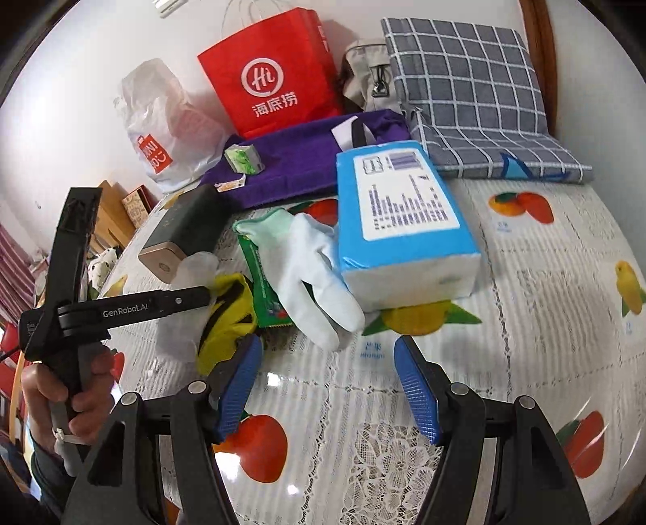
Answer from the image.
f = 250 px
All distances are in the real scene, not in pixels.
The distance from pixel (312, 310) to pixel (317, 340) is 21 mm.
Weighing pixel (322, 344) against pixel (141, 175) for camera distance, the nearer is pixel (322, 344).
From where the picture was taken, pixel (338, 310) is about 161 mm away.
